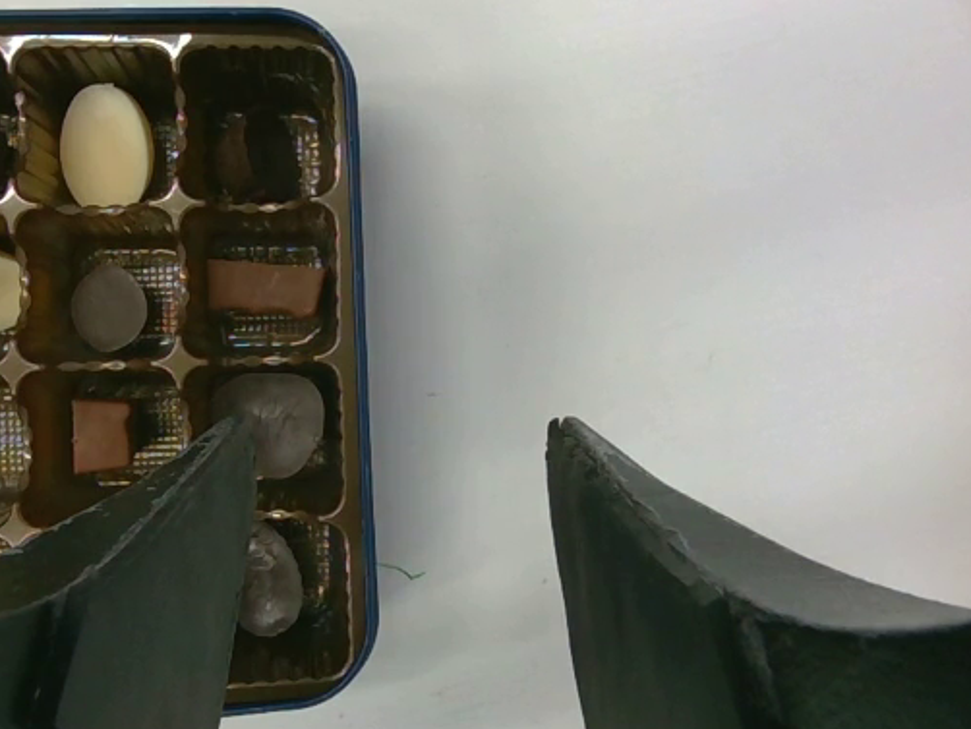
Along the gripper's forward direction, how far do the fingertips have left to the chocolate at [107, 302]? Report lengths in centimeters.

It's 8.3 cm.

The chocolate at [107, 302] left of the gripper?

Yes.

